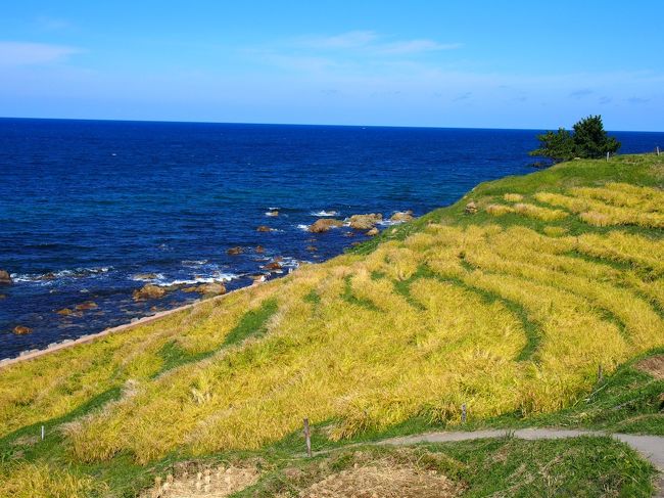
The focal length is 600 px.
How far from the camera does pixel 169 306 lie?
47.7m

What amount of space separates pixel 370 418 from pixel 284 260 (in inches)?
1719

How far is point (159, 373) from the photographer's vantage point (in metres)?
27.4

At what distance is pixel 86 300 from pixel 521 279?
112 feet

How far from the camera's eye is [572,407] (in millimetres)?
18422

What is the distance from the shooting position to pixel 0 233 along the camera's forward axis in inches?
2724

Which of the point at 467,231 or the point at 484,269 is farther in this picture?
the point at 467,231

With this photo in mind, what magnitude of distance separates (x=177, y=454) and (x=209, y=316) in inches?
646

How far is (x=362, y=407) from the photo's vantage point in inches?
767

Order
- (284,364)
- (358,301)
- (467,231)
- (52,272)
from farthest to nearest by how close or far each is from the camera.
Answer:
(52,272) → (467,231) → (358,301) → (284,364)

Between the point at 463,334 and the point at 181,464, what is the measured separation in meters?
14.6

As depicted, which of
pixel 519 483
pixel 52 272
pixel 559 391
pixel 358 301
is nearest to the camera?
pixel 519 483

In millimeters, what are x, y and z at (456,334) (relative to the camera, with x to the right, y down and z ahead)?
(5495, 3799, 26719)

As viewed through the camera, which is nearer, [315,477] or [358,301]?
[315,477]

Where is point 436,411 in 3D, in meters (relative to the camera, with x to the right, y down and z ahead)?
(3.31, 5.13, 19.06)

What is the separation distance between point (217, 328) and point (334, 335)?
748cm

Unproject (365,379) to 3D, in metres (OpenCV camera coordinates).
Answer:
(1.27, 4.99, 23.02)

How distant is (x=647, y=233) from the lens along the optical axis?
131 feet

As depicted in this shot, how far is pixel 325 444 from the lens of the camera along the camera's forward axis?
1839 centimetres

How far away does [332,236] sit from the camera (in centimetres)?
7275

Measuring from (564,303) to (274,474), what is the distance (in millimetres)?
19711

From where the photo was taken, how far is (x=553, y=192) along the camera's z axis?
52.5m

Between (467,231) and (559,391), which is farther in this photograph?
(467,231)
